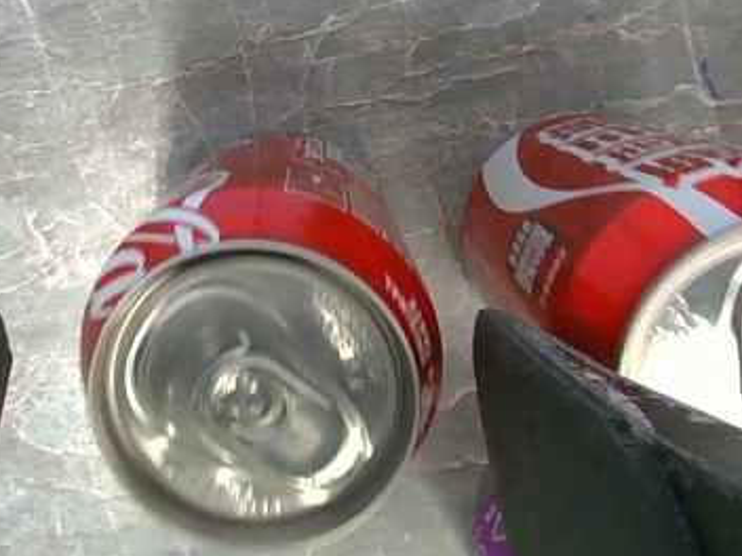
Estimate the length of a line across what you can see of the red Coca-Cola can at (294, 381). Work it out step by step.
Physical size ≈ 6.0 cm
Endpoints: (144, 223), (391, 483)
Size in the image = √((391 − 144)² + (483 − 223)²) = 359 px
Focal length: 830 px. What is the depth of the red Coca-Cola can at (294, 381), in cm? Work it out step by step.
Distance from the camera = focal length × physical size ÷ size in the image = 830 × 6.0 ÷ 359 = 13.9 cm
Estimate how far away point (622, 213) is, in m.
0.139
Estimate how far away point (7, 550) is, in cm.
27.4
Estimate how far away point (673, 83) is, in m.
0.226
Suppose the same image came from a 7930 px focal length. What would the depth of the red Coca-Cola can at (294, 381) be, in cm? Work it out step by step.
Distance from the camera = focal length × physical size ÷ size in the image = 7930 × 6.0 ÷ 359 = 132.5 cm
